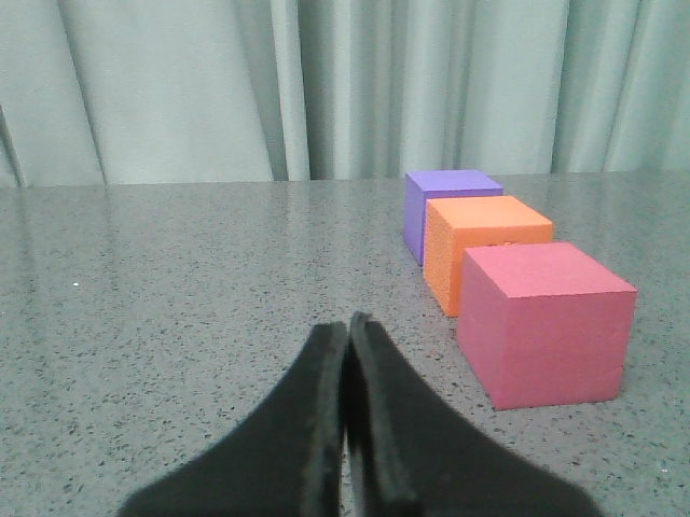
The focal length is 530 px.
Input: Is the pink-red block located at (544, 322)'s width under 200 millimeters? Reply YES or NO.
Output: YES
Input: Depth estimate for the purple block located at (425, 185), please. I need it in millimetres. Roughly is fine.
Output: 397
